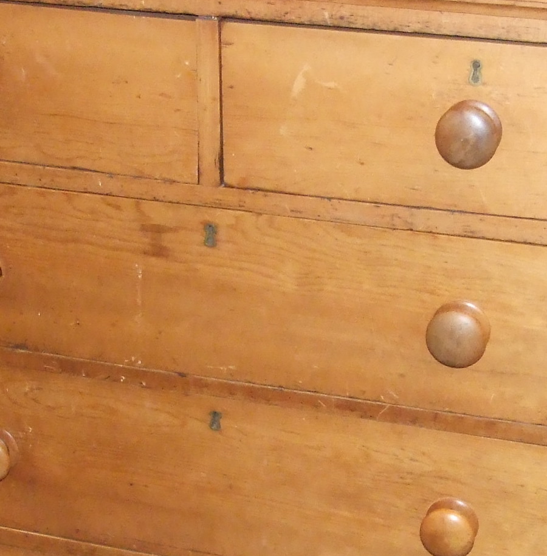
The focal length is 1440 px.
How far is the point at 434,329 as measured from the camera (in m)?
1.33

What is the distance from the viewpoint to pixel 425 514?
1.43m

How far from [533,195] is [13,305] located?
55cm

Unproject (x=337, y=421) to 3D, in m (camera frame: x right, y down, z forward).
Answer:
(0.06, 0.14, 1.42)

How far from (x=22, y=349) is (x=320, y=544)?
14.6 inches

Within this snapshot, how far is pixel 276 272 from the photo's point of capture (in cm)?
138

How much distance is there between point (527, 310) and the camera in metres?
1.32

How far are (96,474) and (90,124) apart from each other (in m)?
0.39

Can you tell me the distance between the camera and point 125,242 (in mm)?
1420

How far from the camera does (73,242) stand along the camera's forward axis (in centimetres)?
144

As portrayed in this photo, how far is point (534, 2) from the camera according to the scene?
47.4 inches

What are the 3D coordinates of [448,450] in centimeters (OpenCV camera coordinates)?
(17, 17, 139)

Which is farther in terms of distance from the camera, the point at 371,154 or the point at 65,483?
the point at 65,483

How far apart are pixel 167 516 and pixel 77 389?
0.17 metres

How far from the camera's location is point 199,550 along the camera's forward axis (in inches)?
60.1

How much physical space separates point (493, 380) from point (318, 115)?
0.30 meters

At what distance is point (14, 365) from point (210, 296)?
0.24 m

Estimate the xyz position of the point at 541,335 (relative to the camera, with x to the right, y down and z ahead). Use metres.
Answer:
(0.25, 0.05, 1.32)

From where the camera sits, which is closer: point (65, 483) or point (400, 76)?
point (400, 76)

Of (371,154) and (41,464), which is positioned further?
(41,464)

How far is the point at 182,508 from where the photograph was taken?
59.6 inches
